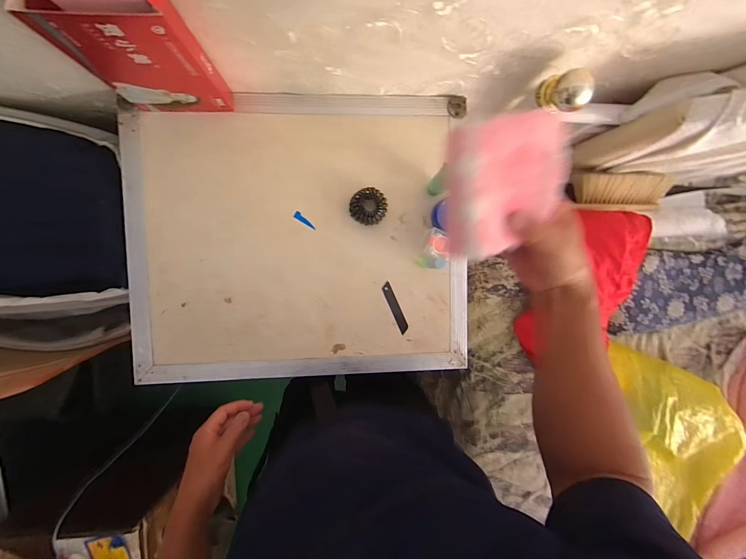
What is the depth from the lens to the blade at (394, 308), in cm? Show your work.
Opposite edges: (384, 283), (406, 332)
Actual size parallel to the image plane ≈ 9.9 cm
Apparent size = √((406 - 384)² + (332 - 283)²) = 54 px
Focal length ≈ 330 px
Depth = focal length · actual size / apparent size = 330 · 9.9 / 54 = 60.5 cm
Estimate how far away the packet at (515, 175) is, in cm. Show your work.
Opposite edges: (499, 114), (499, 253)
Actual size parallel to the image plane ≈ 12.9 cm
Apparent size = 253 - 114 = 139 px
Depth = focal length · actual size / apparent size = 330 · 12.9 / 139 = 30.6 cm
